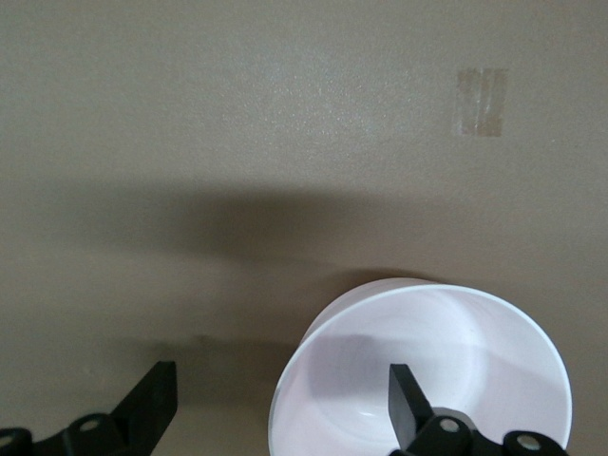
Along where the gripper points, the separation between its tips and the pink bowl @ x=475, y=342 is 1.9 cm.
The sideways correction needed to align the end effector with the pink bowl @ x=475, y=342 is 9.4 cm to the right.
